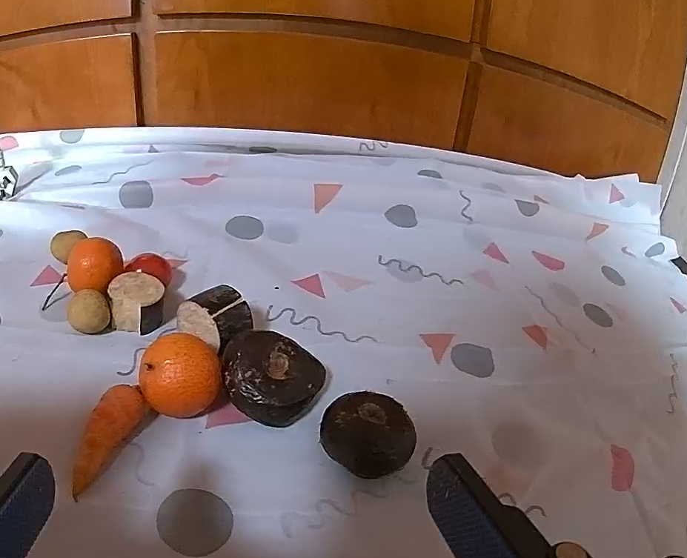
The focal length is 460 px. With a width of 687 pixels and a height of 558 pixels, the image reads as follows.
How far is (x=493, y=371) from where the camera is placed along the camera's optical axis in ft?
0.875

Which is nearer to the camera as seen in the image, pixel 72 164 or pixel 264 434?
pixel 264 434

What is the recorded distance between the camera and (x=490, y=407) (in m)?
0.241

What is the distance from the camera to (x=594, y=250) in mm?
449

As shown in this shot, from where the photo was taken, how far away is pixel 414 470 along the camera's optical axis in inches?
7.77

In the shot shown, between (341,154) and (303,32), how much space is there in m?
0.149

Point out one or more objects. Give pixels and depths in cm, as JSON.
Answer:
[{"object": "red tomato", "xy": [151, 267], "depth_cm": 26.3}, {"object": "carrot", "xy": [107, 435], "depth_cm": 16.6}]

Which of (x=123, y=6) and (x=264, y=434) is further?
(x=123, y=6)

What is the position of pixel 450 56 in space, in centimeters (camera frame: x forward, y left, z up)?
(49.4, -14.0, 26.4)

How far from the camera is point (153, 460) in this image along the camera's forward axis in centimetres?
17.3

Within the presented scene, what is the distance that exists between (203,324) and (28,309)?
0.122 metres

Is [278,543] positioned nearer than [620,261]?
Yes

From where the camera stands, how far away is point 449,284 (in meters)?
0.343

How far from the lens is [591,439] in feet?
0.756

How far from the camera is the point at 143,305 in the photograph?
0.231 meters

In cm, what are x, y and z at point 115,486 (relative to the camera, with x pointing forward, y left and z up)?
(15.6, 9.1, -8.6)

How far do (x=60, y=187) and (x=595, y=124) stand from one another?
0.671 meters

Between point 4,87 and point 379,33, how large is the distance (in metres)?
0.456
